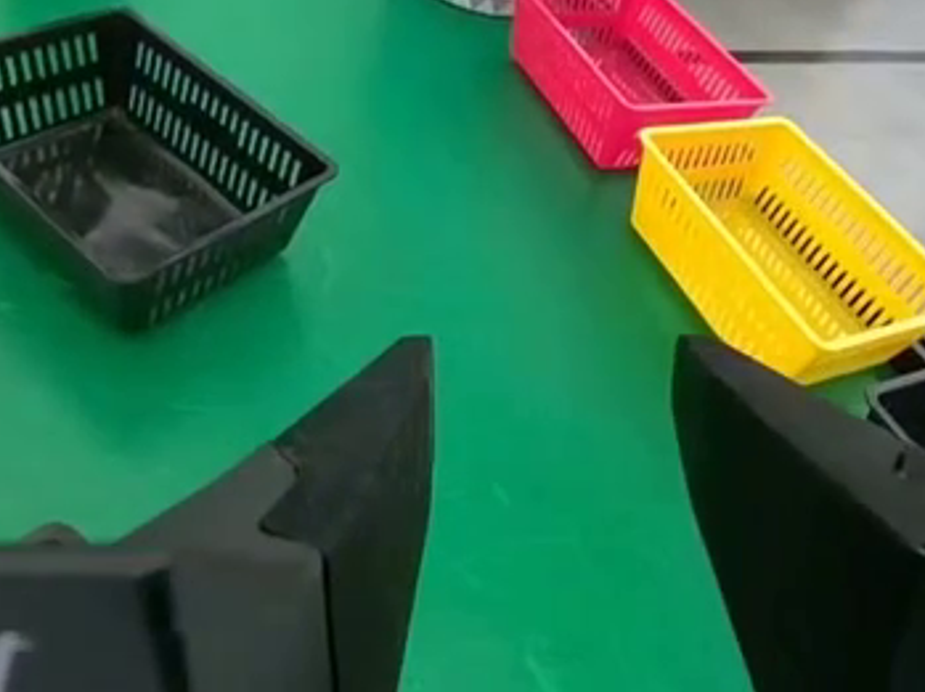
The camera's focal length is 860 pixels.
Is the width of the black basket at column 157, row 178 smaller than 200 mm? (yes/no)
Yes.
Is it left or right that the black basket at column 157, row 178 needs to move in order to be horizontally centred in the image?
right
